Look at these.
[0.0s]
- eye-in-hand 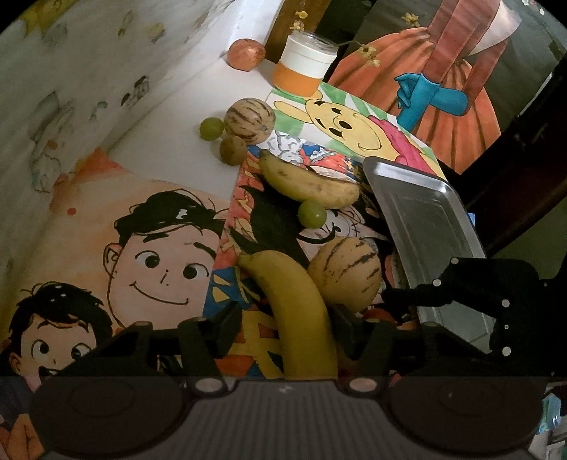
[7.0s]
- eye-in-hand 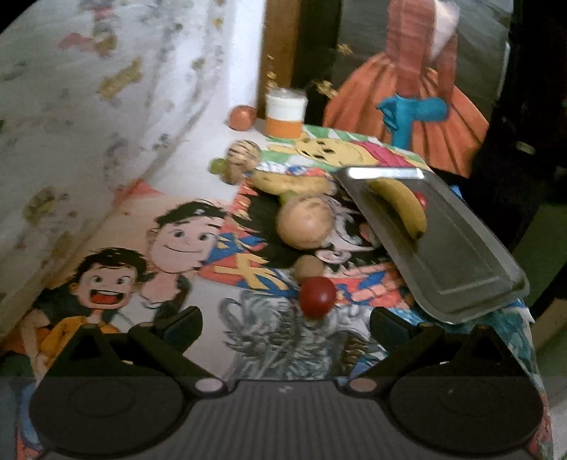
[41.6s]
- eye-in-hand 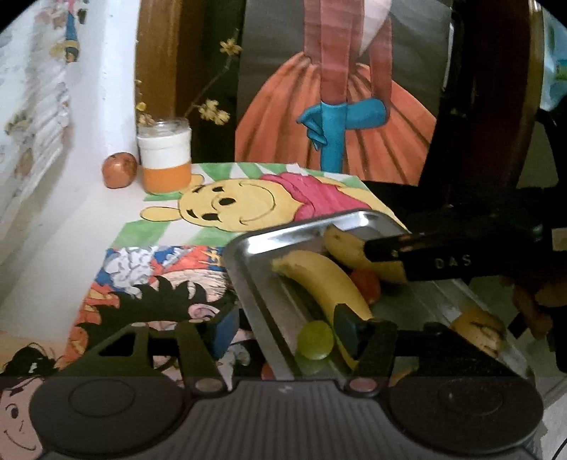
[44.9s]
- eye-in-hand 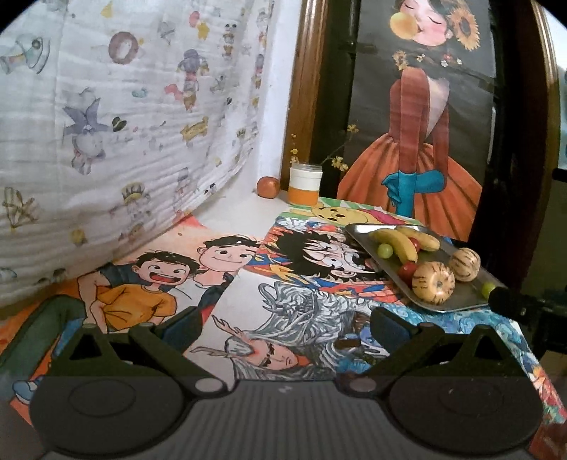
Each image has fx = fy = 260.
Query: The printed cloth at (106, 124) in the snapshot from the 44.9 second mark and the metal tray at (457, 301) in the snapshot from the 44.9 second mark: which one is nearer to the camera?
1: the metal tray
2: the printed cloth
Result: 2
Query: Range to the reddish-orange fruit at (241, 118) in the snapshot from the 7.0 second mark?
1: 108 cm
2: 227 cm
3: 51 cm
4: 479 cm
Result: 3
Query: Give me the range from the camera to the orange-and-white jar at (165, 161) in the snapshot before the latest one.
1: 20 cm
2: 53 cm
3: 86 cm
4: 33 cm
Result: 4
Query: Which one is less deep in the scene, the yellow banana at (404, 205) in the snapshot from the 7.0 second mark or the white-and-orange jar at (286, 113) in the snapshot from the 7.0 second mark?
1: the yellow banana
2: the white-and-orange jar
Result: 1
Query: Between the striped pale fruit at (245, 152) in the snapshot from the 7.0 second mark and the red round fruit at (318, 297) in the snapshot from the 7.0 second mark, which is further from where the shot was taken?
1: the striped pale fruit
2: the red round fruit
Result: 1
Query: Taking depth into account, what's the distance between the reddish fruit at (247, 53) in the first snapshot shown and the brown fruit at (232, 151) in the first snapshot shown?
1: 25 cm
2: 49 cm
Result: 1
